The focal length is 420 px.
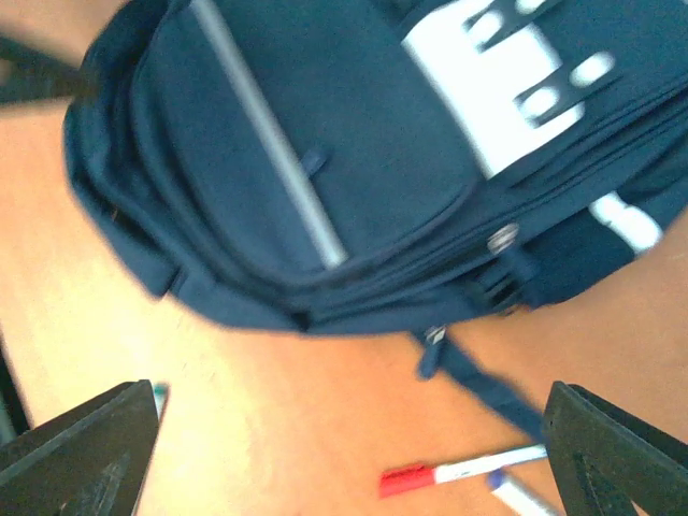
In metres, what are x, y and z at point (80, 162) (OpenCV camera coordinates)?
(-0.178, -0.064, 0.281)

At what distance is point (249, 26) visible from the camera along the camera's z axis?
0.945 feet

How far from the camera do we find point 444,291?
0.272m

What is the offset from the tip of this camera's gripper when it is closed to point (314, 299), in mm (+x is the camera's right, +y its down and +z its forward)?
(-20, -8, 165)

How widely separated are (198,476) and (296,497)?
7.1 cm

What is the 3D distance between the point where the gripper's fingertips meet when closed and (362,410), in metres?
0.223

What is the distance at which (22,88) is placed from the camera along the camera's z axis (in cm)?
15.2

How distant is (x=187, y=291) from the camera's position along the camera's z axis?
29.2 cm

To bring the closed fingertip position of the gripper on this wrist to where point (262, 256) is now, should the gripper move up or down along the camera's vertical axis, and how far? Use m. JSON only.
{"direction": "up", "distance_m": 0.034}

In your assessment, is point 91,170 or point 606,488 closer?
point 606,488

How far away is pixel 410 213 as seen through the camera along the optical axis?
250mm

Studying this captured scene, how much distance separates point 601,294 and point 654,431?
11.39 inches

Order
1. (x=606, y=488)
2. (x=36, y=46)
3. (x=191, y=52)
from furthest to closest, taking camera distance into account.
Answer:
(x=191, y=52), (x=36, y=46), (x=606, y=488)

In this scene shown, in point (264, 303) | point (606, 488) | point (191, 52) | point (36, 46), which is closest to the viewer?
point (606, 488)

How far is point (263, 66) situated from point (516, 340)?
265 millimetres

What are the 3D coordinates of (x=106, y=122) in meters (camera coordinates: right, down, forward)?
(-0.159, -0.091, 0.280)

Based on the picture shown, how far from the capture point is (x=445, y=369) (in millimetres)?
306

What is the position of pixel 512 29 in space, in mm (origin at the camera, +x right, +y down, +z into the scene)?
(104, -141, 259)

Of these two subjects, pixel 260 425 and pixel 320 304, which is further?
pixel 260 425

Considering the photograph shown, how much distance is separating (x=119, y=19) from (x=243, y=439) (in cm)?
31.7

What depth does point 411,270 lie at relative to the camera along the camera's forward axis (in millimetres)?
258

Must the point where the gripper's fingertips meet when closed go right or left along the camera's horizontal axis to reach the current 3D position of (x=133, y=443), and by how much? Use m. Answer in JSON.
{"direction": "left", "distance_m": 0.044}

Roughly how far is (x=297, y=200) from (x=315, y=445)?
0.571ft

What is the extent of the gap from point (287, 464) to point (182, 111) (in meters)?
0.257

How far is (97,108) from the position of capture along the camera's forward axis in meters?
0.279

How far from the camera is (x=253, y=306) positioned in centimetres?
25.4
